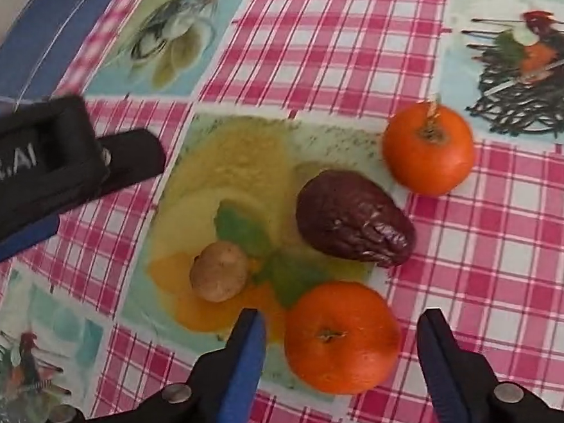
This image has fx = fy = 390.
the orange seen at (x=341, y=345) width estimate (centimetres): 3.6
